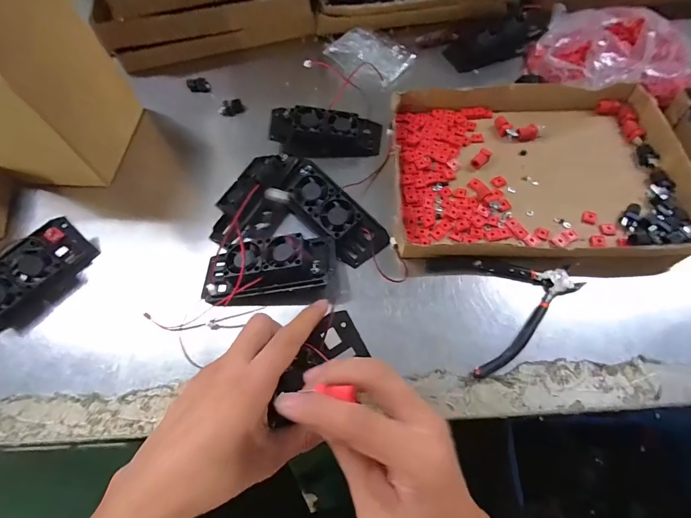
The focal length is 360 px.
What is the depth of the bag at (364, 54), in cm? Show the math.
Edge pixels: (330, 43), (405, 72)
Actual size across the line of sight ≈ 11.8 cm
Size in pixels = √((405 - 330)² + (72 - 43)²) = 80 px
Distance from the camera = focal length · actual size / size in pixels = 360 · 11.8 / 80 = 53.1 cm
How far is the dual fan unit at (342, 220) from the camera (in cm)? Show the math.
Edge pixels: (291, 170), (377, 255)
Actual size across the line of sight ≈ 13.0 cm
Size in pixels = √((377 - 291)² + (255 - 170)²) = 121 px
Distance from the camera = focal length · actual size / size in pixels = 360 · 13.0 / 121 = 38.7 cm
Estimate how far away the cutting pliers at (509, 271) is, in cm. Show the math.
Edge pixels: (425, 269), (567, 269)
Actual size across the line of sight ≈ 13.8 cm
Size in pixels = 567 - 425 = 142 px
Distance from the camera = focal length · actual size / size in pixels = 360 · 13.8 / 142 = 35.0 cm
